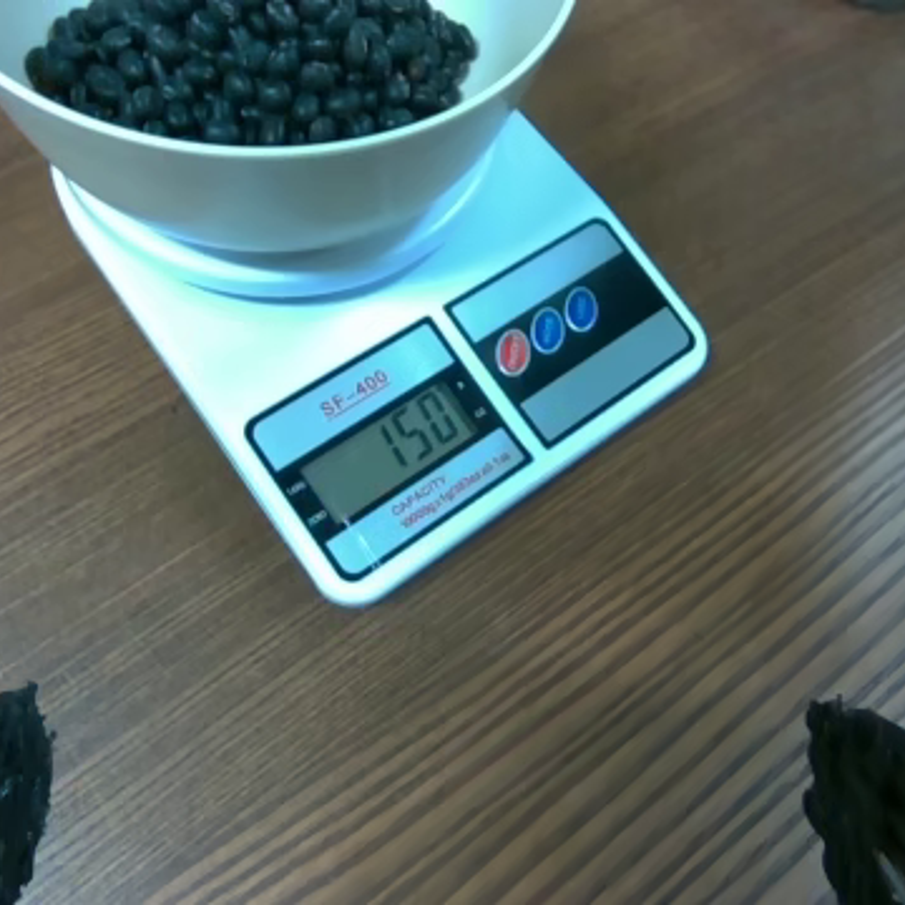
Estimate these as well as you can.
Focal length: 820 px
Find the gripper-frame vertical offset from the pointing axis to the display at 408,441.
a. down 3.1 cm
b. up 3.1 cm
a
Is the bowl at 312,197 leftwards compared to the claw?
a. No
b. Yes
b
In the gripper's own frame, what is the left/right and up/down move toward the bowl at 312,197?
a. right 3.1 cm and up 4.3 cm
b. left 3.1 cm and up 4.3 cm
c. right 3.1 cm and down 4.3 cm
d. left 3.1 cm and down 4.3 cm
b
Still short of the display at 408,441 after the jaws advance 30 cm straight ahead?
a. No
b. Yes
a
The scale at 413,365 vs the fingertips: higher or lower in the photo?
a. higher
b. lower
a
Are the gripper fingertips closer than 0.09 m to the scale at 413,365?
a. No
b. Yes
a
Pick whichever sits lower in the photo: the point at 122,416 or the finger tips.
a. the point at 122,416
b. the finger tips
b
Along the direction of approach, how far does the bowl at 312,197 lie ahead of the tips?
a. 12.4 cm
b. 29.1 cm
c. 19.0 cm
a
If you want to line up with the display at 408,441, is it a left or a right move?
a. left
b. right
a
